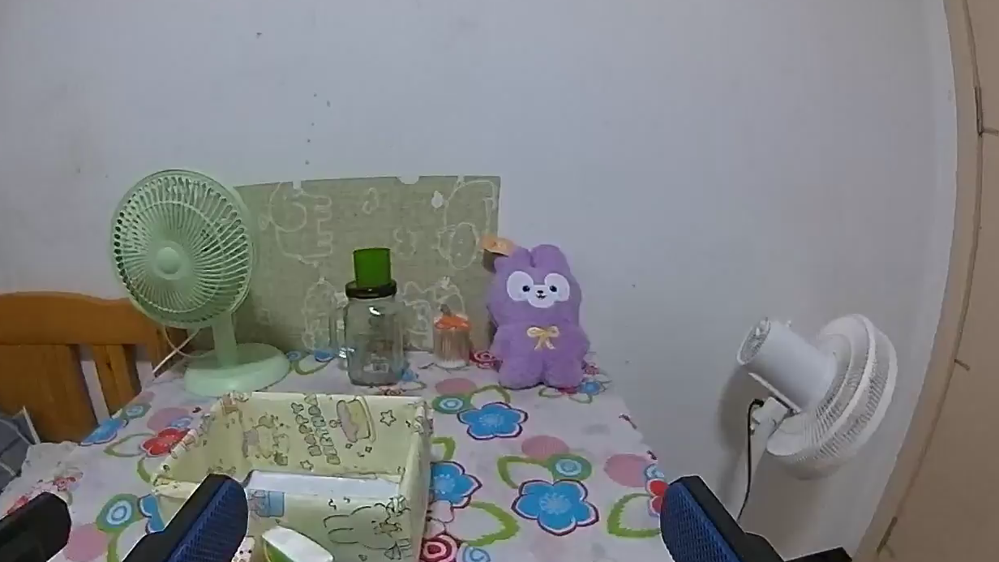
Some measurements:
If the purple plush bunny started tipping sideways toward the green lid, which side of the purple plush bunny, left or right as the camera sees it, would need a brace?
Left
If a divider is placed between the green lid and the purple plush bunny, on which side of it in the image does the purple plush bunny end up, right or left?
Right
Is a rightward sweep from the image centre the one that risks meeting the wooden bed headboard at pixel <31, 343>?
No
